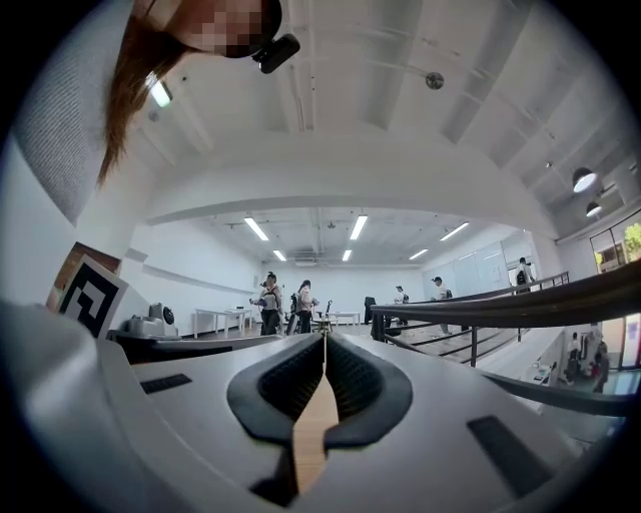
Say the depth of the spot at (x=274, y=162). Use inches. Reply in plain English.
Along the camera's viewing axis, the spot at (x=274, y=162) is 73.3in out.
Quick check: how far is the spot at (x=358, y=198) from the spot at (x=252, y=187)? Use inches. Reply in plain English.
As the crow flies, the spot at (x=358, y=198) to the spot at (x=252, y=187) is 53.2in.
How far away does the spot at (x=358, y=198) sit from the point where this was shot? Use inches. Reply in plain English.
From the viewpoint of this photo, the spot at (x=358, y=198) is 70.0in away.
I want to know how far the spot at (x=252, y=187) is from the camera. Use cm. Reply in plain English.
The camera sees the spot at (x=252, y=187) at a depth of 175.8cm.
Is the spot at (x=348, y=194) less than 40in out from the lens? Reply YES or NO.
NO
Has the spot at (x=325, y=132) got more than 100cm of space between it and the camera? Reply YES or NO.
YES
